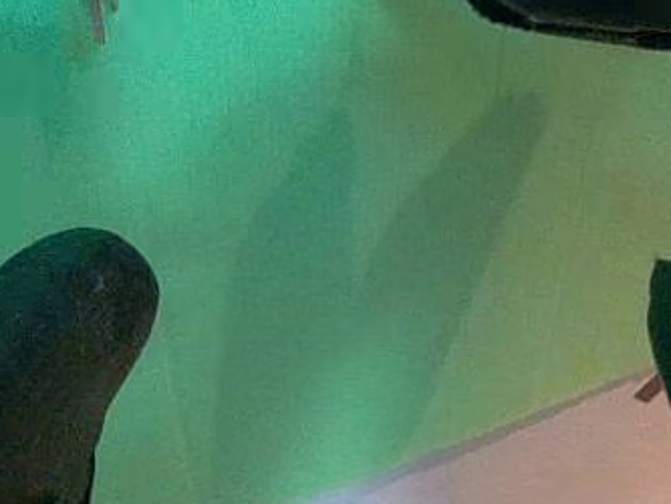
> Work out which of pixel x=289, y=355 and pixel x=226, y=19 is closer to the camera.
Pixel x=226, y=19
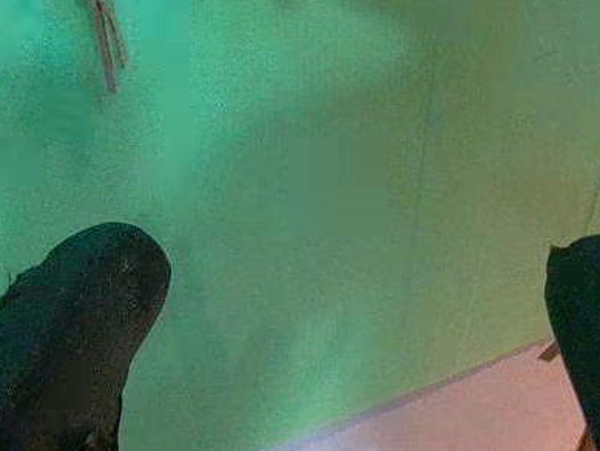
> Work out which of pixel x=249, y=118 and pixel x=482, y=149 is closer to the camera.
Pixel x=249, y=118
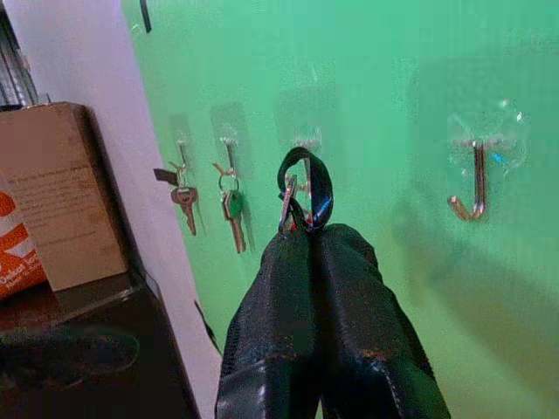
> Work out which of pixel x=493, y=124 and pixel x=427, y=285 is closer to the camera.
Pixel x=493, y=124
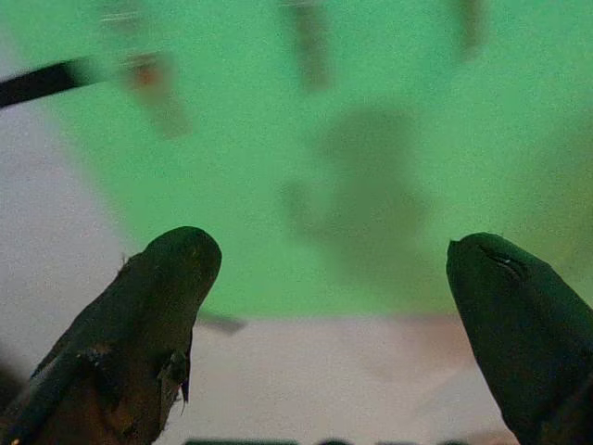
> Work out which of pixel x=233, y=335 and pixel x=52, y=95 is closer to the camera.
Pixel x=52, y=95
